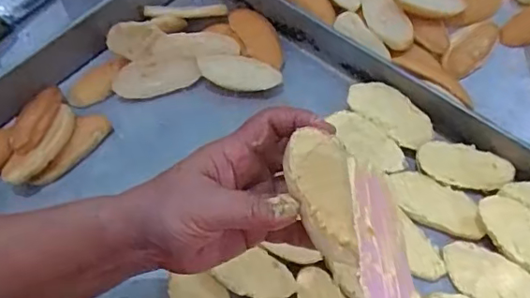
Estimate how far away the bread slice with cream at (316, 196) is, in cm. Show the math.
Edges: (311, 127), (326, 258)
Actual size ≈ 7.5 cm
Apparent size = √((326 - 311)² + (258 - 127)²) = 132 px
Focal length ≈ 550 px
Distance = focal length × actual size / apparent size = 550 × 7.5 / 132 = 31.2 cm
